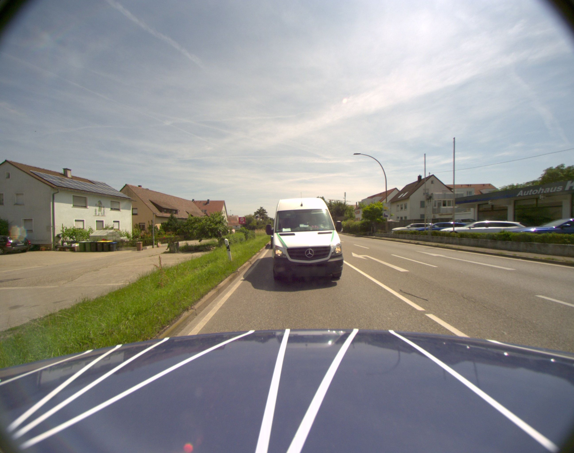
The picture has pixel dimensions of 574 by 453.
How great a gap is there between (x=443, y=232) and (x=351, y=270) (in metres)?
12.8

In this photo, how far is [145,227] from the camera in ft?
122

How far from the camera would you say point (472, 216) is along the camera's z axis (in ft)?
79.8

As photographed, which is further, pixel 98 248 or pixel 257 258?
pixel 98 248

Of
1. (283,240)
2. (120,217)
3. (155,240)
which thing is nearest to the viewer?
(283,240)

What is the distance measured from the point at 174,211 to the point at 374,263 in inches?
1770

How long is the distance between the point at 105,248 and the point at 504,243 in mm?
31044

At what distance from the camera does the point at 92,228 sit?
25246 millimetres

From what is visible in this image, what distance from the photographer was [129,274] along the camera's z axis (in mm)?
10006

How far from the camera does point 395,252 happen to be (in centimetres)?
1161

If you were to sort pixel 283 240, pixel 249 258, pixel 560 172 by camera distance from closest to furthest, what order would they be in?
pixel 283 240 < pixel 249 258 < pixel 560 172

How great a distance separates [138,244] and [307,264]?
2307 cm

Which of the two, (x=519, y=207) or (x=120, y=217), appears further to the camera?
(x=120, y=217)

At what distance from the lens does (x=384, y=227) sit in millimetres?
27533

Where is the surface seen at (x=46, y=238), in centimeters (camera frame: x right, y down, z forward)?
(-2515, 101, 2096)

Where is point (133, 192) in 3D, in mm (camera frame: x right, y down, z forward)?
(-28504, -6728, 37094)

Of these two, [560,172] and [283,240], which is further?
[560,172]

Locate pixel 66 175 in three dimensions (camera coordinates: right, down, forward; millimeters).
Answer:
(-28041, -6750, 25449)

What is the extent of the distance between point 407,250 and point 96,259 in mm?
23736

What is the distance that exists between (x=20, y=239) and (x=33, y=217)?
2976 mm

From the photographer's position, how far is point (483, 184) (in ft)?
216

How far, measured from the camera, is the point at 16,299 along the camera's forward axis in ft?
22.0

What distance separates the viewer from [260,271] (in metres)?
7.69
